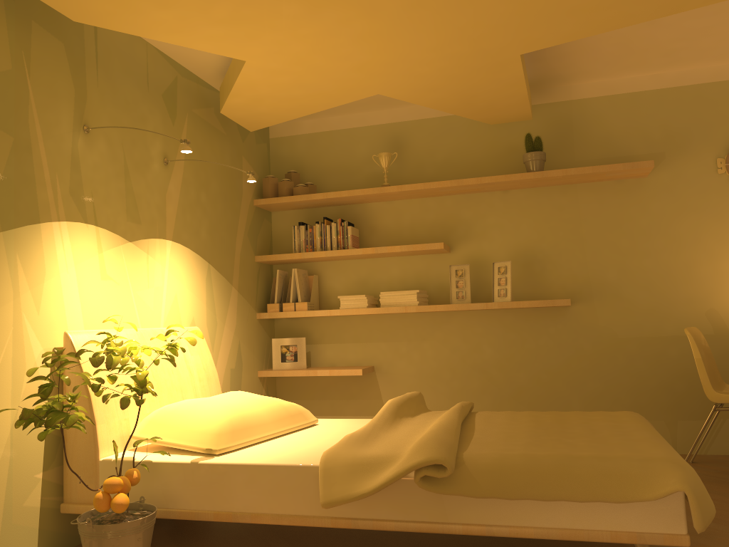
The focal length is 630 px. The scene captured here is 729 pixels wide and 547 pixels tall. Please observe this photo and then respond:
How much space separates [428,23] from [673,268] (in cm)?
232

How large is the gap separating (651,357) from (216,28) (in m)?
3.16

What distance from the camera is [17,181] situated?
2.44m

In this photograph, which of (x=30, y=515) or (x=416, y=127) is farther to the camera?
(x=416, y=127)

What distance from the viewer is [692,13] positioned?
325cm

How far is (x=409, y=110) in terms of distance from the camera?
4.50m

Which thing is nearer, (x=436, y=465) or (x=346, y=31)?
(x=436, y=465)

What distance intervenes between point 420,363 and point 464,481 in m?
2.33

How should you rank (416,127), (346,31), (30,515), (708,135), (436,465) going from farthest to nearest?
(416,127) → (708,135) → (346,31) → (30,515) → (436,465)

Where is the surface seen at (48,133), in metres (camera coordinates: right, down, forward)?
(-1.31, -0.58, 2.61)

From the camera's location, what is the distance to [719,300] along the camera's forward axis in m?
3.87

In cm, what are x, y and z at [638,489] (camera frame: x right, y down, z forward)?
(82, 65, 189)

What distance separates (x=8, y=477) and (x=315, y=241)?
2486mm

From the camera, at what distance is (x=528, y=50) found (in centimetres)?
304

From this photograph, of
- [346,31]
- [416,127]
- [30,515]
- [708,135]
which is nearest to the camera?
[30,515]

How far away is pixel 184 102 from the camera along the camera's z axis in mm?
3644

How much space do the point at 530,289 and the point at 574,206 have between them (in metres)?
0.62

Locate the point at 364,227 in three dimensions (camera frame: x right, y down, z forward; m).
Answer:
(0.00, -0.33, 4.54)

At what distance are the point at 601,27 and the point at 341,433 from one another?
216 centimetres

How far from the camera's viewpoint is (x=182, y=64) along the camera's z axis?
3634 millimetres

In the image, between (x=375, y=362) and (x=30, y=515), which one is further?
(x=375, y=362)

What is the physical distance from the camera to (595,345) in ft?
13.3

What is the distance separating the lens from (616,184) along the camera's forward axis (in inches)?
161
